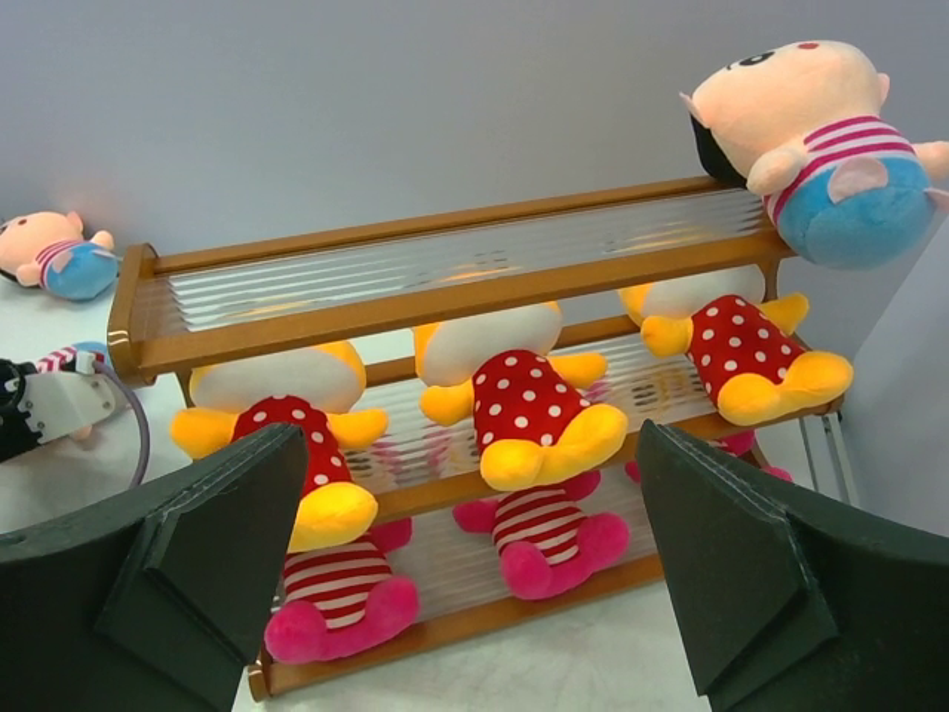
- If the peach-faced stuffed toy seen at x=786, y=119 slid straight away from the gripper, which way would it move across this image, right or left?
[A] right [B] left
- [A]
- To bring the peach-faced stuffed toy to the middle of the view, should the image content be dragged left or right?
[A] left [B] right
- [A]
